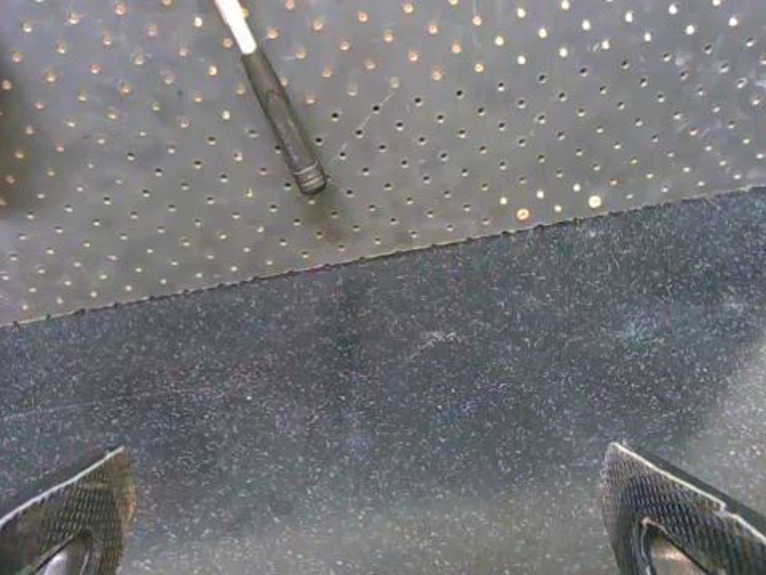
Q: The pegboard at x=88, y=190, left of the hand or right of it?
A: left
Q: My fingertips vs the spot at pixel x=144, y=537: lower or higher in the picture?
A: higher
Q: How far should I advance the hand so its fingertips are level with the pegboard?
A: 24.8 cm
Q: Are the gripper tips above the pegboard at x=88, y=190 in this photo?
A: no
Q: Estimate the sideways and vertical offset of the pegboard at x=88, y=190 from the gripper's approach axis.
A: left by 18.4 cm and down by 2.7 cm
